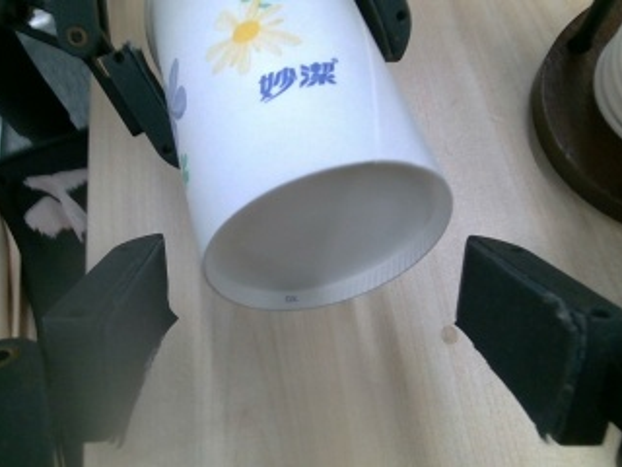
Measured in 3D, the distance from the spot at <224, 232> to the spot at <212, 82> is 3.0 cm.
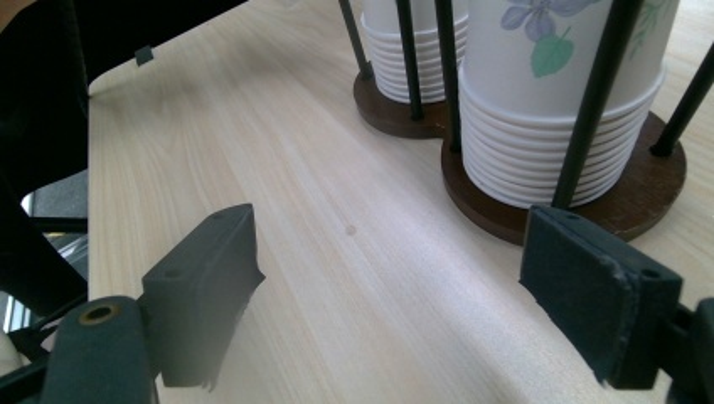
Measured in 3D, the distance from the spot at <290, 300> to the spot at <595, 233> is 13.9 cm.
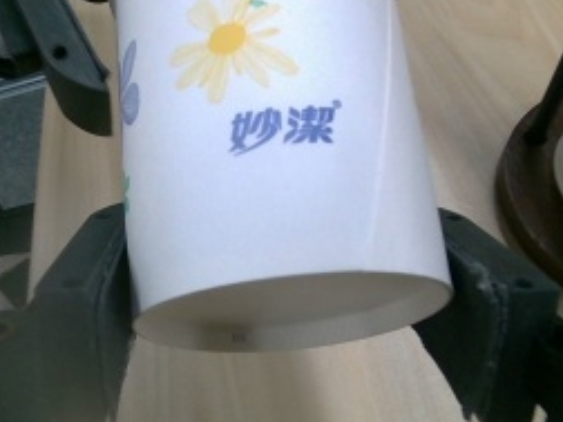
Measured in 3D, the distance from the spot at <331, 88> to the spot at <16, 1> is 6.9 cm.
